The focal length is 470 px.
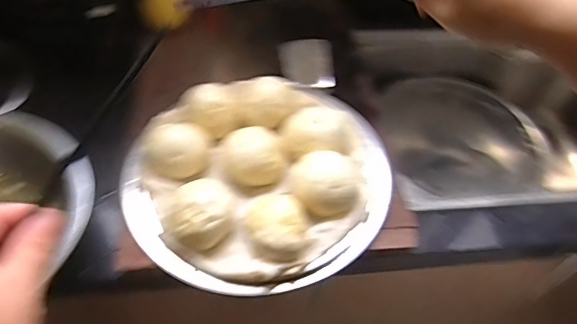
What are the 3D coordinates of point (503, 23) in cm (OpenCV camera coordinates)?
(14.5, -9.3, 31.4)

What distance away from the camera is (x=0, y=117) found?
1.899ft

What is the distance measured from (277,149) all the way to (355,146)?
0.387 ft

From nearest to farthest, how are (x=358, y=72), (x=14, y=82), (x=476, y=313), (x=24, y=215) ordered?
(x=24, y=215), (x=14, y=82), (x=358, y=72), (x=476, y=313)

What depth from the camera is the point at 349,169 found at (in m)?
0.62

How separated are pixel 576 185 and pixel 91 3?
1003 mm

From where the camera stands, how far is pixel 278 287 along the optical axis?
1.860 feet

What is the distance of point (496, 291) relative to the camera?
4.440 feet

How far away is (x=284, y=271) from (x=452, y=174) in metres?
0.47

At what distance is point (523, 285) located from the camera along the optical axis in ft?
4.34

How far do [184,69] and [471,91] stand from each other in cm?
58.9

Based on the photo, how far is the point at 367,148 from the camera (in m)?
0.68

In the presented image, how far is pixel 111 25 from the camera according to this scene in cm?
73.0

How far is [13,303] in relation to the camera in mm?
226

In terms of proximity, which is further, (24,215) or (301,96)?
(301,96)

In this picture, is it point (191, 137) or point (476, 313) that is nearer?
point (191, 137)

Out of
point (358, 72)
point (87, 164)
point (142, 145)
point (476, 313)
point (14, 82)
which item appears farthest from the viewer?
point (476, 313)

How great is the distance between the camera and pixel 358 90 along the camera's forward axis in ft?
2.64

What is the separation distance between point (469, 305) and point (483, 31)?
124.0 centimetres

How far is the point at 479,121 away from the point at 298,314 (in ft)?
2.51

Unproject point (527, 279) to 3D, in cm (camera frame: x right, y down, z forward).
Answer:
(67.5, 33.1, 131.2)

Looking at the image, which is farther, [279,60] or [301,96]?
[279,60]

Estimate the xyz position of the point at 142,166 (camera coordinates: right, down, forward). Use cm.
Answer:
(-20.1, 0.6, 63.8)
